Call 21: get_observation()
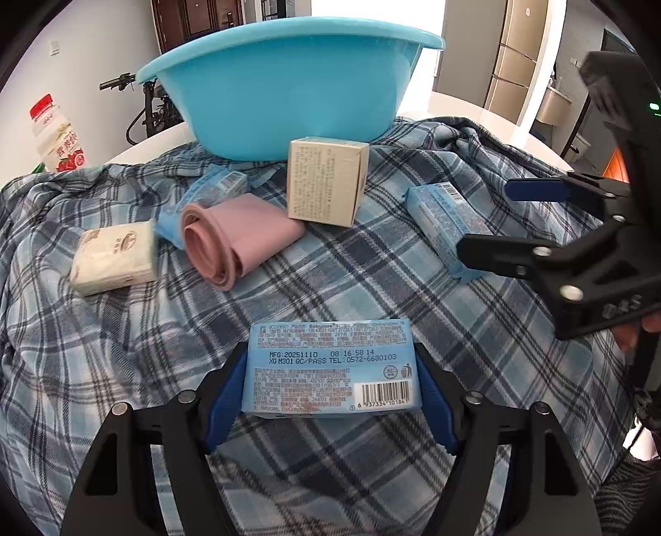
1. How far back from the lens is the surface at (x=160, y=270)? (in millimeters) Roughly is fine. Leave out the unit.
150
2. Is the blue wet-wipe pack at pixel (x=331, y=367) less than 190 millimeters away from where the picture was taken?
yes
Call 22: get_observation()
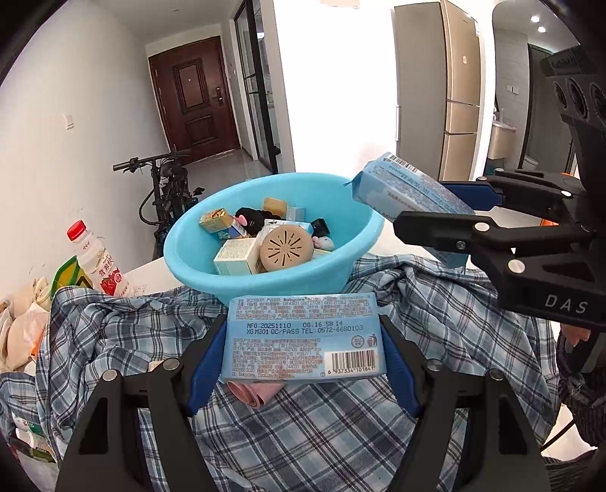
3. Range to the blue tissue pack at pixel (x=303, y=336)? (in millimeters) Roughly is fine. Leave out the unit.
95
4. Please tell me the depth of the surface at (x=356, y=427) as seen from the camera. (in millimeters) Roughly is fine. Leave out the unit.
191
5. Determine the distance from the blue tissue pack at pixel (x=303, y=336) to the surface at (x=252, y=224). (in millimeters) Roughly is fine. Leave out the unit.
292
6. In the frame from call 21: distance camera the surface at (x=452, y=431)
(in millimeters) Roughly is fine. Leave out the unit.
59
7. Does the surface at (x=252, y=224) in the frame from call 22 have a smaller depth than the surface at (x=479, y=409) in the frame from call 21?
no
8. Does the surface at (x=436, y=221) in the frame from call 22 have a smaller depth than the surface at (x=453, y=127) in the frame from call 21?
yes
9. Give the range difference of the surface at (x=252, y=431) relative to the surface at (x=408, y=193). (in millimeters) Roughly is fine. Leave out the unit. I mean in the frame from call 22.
105
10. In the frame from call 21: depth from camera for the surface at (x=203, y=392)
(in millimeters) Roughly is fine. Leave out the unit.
73
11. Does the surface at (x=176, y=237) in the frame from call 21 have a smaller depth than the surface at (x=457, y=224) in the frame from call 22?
no
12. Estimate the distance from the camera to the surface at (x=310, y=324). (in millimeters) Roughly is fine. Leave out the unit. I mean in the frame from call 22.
98
